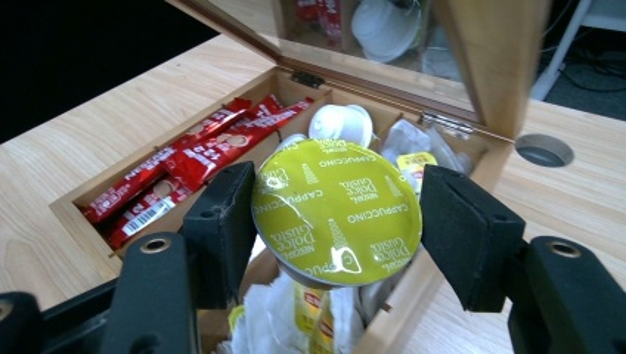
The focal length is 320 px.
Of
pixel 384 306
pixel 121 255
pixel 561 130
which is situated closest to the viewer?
pixel 384 306

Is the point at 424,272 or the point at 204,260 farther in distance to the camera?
the point at 424,272

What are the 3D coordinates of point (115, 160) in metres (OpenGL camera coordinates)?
(-0.228, 0.019, -0.370)

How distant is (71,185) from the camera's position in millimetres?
346

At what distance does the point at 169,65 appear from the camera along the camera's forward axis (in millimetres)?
533

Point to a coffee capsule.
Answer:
[337,214]

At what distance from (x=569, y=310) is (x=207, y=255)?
6.5cm

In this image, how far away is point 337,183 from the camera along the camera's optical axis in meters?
0.089

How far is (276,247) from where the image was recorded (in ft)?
0.252

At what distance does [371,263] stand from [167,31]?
1.014m

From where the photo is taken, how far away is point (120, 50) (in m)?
0.807

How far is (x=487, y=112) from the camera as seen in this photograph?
0.178 meters

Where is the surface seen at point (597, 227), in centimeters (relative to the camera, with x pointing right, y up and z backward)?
(22.1, -4.0, -24.7)

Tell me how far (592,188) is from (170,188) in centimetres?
35.0

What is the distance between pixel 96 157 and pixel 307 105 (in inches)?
10.57

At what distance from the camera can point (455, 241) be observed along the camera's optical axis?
7.9cm

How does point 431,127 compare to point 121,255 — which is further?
point 431,127

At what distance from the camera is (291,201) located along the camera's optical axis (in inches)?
3.31
